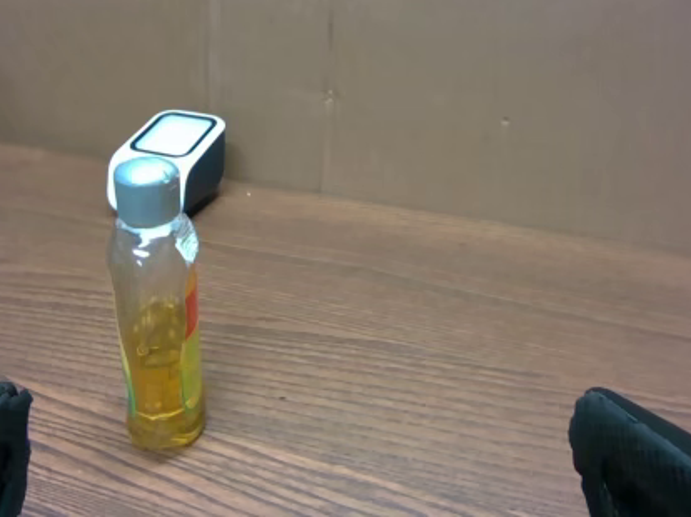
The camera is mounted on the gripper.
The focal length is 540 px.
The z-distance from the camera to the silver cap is 25.4 cm.
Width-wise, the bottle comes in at 4.0 cm.
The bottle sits 26.3 cm from the camera.
